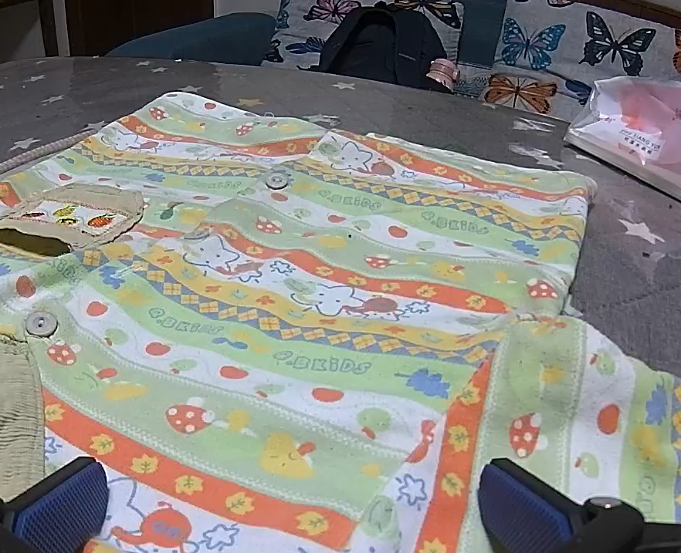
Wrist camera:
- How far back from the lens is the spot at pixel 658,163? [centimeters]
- 35.7 cm
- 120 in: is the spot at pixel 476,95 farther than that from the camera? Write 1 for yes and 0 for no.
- 0
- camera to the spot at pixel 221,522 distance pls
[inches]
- 5.1 in
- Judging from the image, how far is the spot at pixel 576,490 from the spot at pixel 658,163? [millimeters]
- 302 mm
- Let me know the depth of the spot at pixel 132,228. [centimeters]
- 27.2 cm
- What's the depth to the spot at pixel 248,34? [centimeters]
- 166.4 cm
